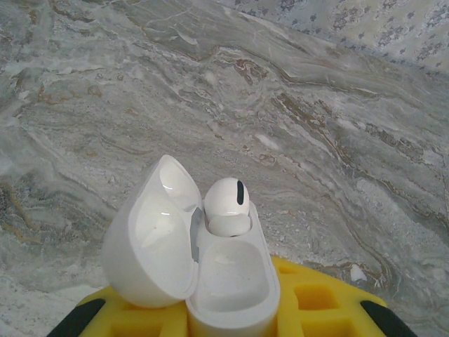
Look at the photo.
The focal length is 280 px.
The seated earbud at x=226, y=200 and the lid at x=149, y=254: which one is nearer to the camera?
lid

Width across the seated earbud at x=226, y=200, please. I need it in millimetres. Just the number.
14

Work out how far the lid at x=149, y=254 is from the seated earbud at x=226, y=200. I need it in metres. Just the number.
0.031

